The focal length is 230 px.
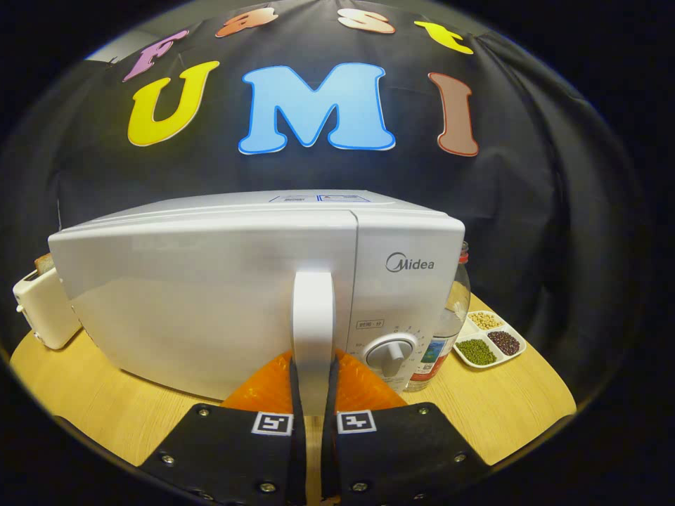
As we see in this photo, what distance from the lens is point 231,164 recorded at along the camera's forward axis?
17.50 inches

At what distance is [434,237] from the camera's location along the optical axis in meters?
0.117

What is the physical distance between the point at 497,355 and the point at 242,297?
14.71 inches

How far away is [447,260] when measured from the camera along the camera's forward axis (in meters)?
0.124

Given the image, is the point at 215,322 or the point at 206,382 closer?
the point at 215,322

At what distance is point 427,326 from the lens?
14.5cm

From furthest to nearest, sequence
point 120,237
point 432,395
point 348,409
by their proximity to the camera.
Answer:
1. point 432,395
2. point 120,237
3. point 348,409

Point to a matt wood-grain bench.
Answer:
(505, 407)

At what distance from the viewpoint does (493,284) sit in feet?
1.809

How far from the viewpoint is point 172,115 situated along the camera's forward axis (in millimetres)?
373

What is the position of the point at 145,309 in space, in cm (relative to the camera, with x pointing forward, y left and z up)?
(11.4, 13.3, -4.4)

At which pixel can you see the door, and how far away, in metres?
(209, 302), 0.115 metres

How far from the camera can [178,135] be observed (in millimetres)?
398

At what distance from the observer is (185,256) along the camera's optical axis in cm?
10.2

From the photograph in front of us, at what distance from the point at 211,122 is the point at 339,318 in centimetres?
56.7

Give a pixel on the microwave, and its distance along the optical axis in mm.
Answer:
(406, 273), 123 mm

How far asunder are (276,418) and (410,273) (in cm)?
10.4

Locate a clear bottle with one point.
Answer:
[451,309]

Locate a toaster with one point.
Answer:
[44,309]

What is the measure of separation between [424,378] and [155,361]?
28.6 cm

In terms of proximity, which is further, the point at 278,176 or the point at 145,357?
the point at 278,176

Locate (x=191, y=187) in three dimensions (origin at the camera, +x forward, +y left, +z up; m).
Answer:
(0.450, 0.342, 0.186)
